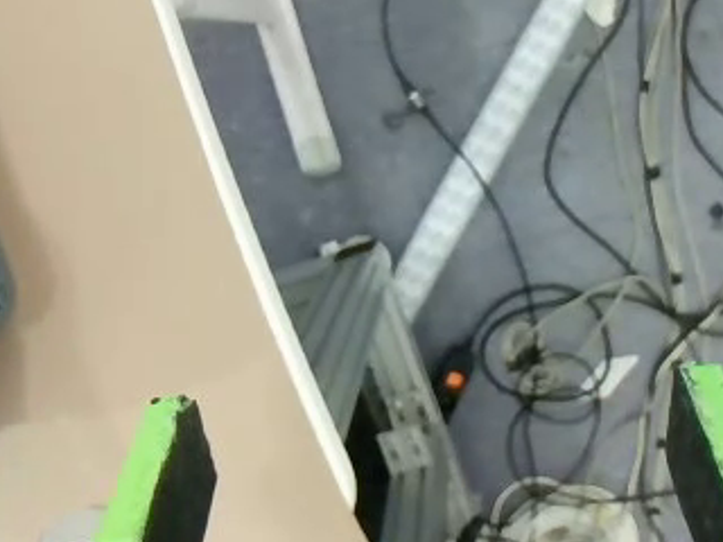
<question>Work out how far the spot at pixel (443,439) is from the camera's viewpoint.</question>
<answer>About 1.231 meters.</answer>
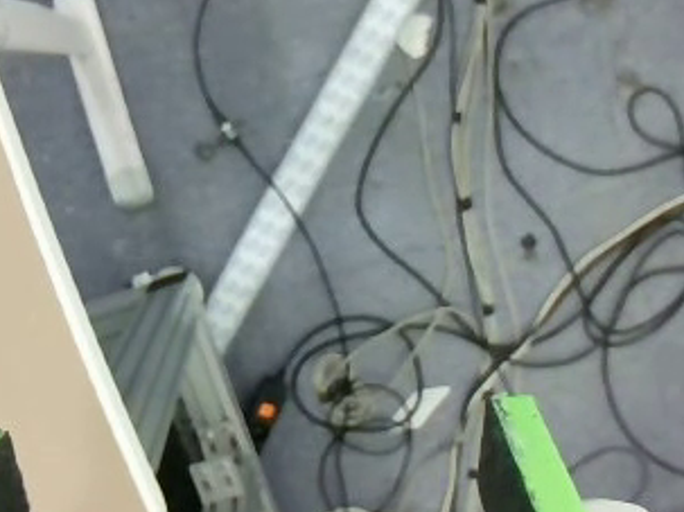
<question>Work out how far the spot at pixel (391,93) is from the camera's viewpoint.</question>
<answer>About 1.208 meters.</answer>
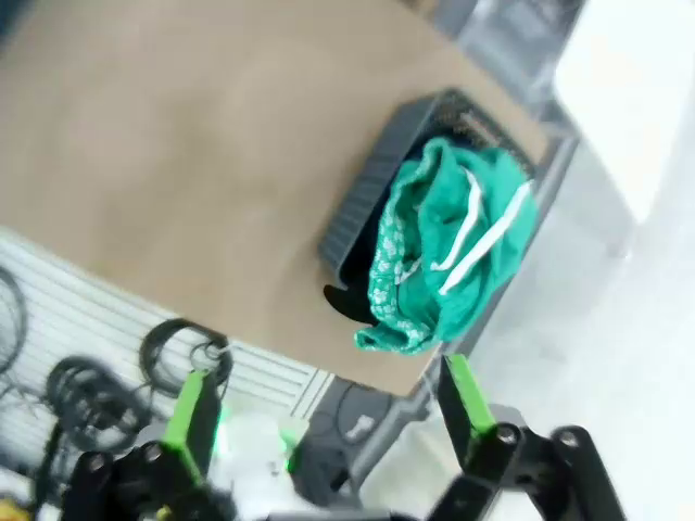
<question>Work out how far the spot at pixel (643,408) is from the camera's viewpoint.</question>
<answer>About 1.077 meters.</answer>
